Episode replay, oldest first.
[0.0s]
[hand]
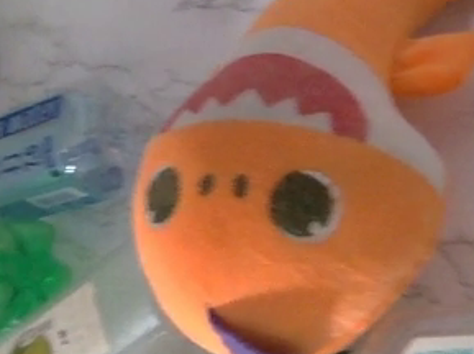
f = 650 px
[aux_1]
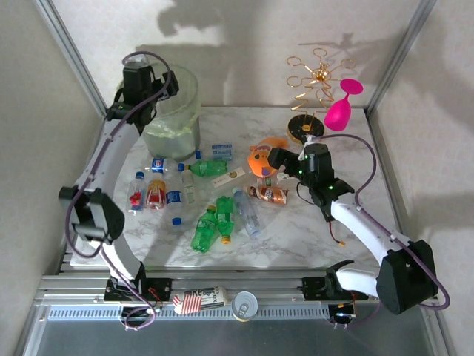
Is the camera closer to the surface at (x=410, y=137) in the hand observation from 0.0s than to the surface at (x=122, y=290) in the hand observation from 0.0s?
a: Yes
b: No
a
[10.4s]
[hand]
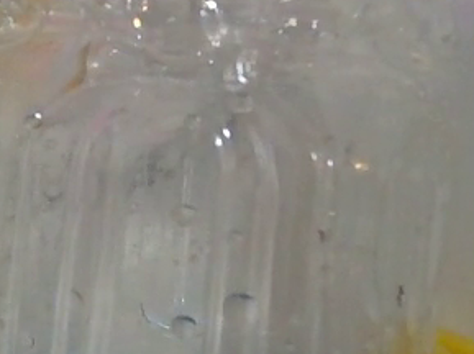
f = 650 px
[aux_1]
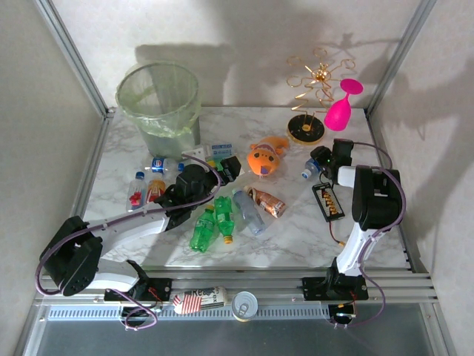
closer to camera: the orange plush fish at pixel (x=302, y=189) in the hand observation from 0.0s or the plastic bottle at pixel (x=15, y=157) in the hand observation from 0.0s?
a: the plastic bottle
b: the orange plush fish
b
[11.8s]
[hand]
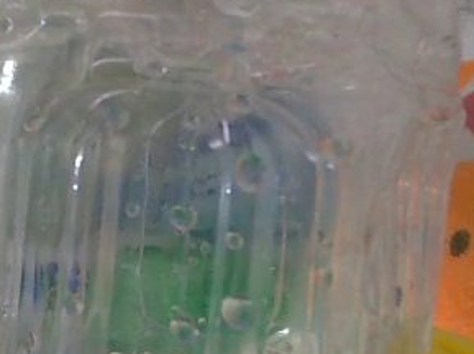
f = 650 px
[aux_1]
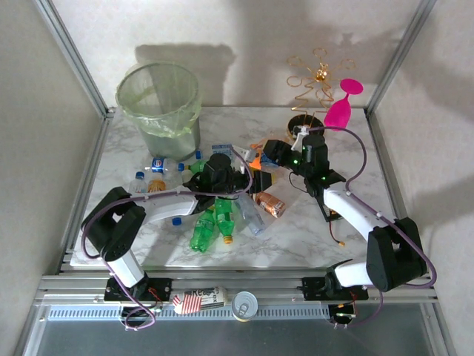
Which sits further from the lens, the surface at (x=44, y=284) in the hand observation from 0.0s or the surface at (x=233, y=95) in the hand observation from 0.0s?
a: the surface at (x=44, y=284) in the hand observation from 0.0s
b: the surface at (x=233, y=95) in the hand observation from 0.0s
a
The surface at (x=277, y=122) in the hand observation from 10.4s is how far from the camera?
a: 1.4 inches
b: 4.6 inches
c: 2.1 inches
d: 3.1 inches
d
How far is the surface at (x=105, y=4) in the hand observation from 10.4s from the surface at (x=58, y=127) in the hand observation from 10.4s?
0.7 inches
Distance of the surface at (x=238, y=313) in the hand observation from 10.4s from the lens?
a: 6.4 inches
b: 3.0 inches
b
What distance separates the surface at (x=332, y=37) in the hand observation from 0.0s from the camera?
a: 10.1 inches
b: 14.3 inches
a
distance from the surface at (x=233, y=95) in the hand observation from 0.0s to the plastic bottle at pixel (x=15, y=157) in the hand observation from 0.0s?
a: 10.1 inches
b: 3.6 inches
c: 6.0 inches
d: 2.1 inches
c
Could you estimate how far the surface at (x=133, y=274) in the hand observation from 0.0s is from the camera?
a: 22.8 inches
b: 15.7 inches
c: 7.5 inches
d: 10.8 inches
d
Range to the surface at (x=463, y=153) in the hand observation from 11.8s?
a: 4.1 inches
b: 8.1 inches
b
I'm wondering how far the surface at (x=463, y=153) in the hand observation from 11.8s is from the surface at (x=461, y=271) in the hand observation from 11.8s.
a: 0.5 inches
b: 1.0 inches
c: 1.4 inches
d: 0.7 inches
c
